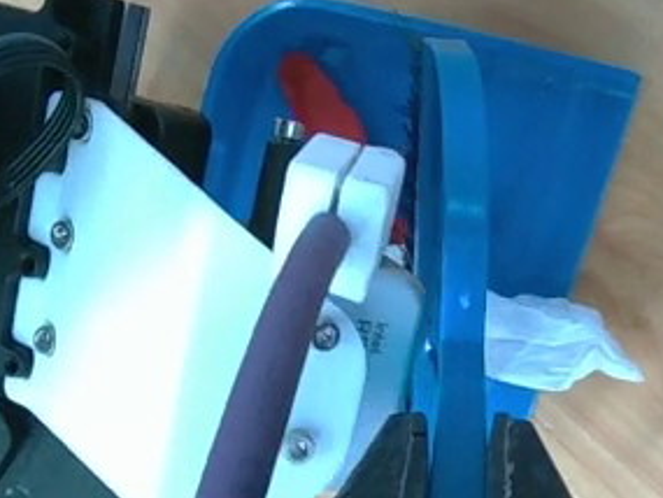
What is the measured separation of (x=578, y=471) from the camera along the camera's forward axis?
285 mm

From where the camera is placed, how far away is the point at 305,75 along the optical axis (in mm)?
289

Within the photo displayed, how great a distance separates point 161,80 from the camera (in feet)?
1.080

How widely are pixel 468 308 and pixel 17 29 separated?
0.342 feet

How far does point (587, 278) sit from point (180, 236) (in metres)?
0.150

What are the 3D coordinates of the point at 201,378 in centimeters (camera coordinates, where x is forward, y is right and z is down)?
(16.2, -2.0, 2.1)

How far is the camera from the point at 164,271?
0.545 feet

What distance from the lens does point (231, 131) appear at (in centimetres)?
30.0

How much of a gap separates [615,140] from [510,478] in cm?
16.7

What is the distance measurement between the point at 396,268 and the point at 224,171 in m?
0.141

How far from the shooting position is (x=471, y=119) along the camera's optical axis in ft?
0.461

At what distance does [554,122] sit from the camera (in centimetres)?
25.9

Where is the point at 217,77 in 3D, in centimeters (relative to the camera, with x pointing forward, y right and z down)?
(29.2, -3.1, -4.8)

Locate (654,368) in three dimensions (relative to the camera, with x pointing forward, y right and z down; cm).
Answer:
(27.1, 9.1, 3.4)

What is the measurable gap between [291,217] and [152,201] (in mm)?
34

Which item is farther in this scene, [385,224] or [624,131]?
[624,131]

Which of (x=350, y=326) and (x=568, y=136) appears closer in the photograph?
(x=350, y=326)

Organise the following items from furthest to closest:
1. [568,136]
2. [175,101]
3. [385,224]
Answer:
[175,101] > [568,136] > [385,224]

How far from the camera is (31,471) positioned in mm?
374

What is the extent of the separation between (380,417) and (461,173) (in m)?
0.051

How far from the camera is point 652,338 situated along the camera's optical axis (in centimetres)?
27.1

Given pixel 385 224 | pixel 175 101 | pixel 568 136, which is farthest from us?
pixel 175 101

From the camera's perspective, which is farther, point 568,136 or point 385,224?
point 568,136
